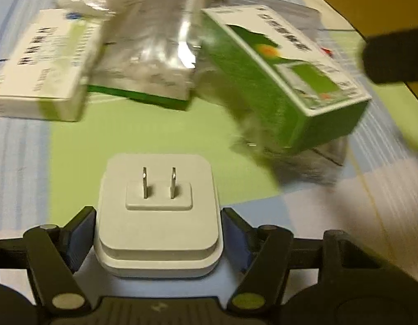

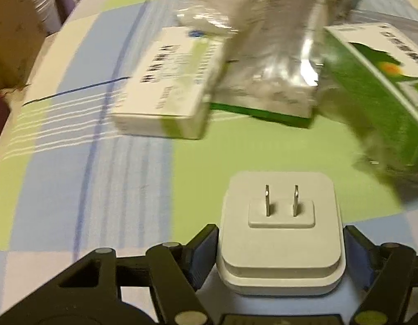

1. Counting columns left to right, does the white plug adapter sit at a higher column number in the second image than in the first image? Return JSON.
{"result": "yes"}
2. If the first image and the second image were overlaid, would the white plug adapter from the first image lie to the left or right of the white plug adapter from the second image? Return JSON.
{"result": "left"}
